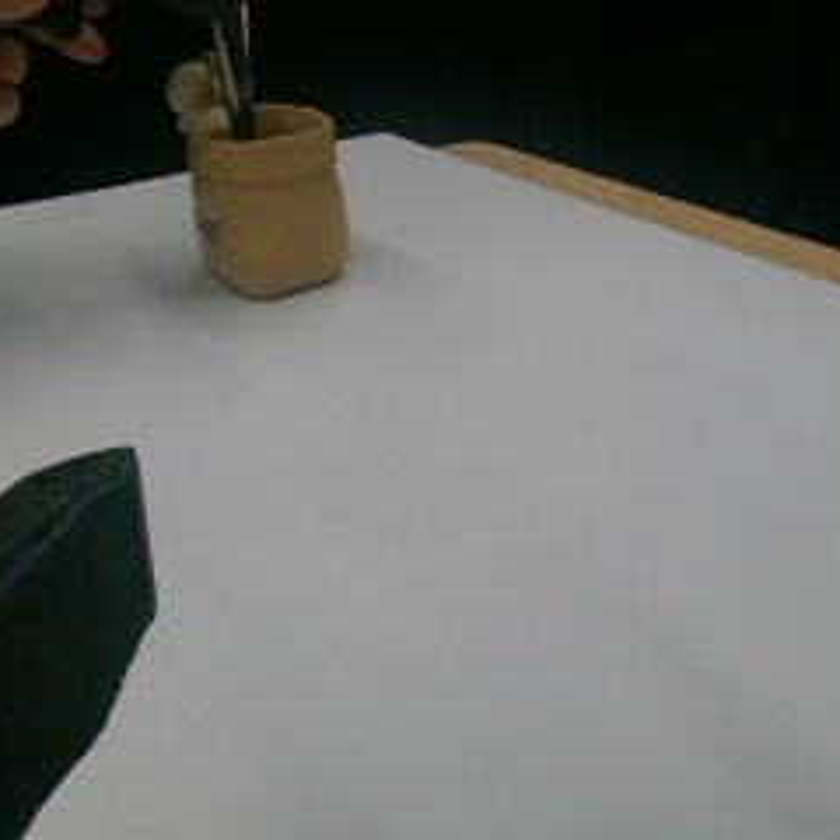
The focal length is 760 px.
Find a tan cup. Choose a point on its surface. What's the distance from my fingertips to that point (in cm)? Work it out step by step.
Where the fingertips would meet: pixel (506, 464), depth ≈ 11.2 cm
Tan cup: pixel (264, 183), depth ≈ 35.0 cm
Forward = object depth − fingertip depth = 35.0 − 11.2 = 23.8 cm
Right of the fingertips ≈ -9.3 cm
Down from the fingertips ≈ -11.5 cm
Distance = √(forward² + right² + down²) = √(23.8² + (-9.3)² + (-11.5)²) = 28.0 cm
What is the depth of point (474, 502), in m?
0.251
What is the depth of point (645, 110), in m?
1.493
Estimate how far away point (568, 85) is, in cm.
150.0
